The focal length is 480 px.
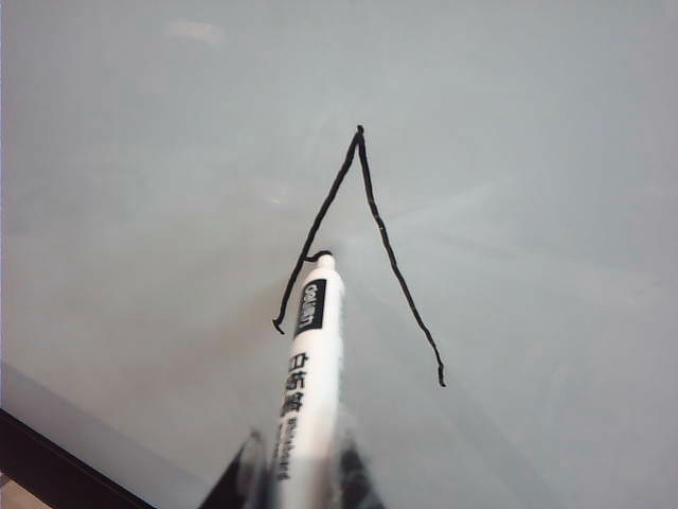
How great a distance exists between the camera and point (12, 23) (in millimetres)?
308

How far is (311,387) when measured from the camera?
11.1 centimetres

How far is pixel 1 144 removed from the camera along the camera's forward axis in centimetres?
32.7

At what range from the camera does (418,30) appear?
0.673 ft

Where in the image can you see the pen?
(306, 372)
